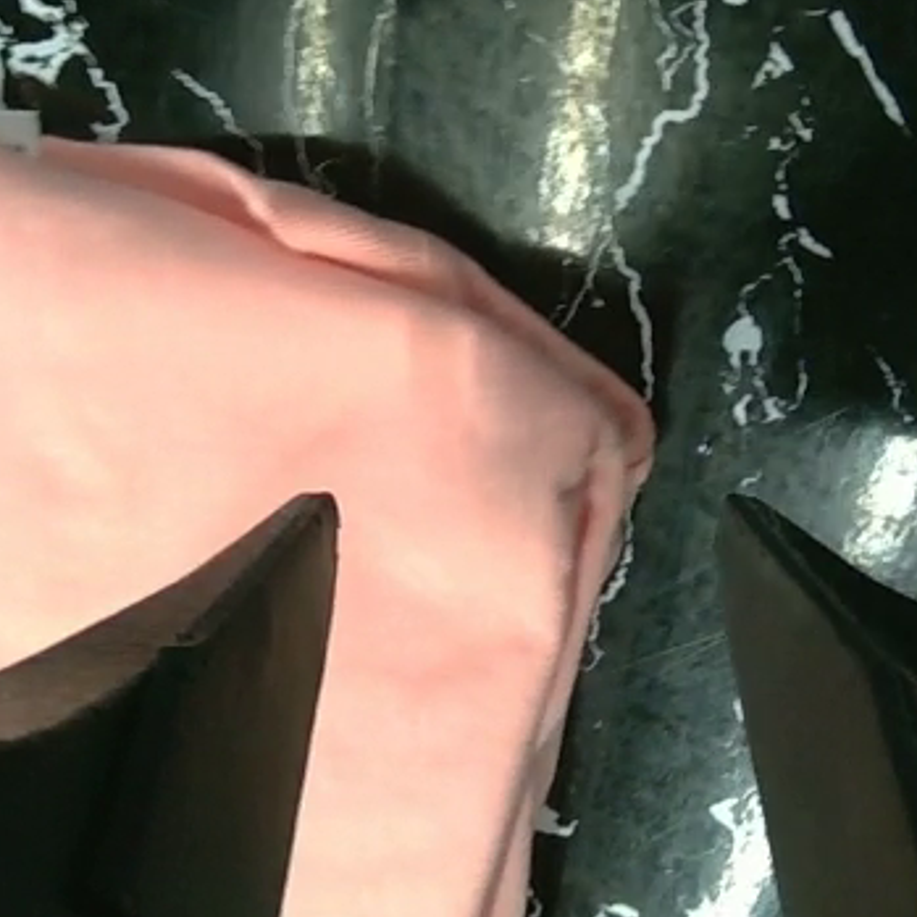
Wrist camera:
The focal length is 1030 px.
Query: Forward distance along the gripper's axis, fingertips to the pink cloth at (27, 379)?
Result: 54 mm.
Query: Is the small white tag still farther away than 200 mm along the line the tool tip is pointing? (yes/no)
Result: No.
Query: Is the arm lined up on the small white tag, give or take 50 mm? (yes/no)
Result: No.
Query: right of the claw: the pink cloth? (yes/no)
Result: No.
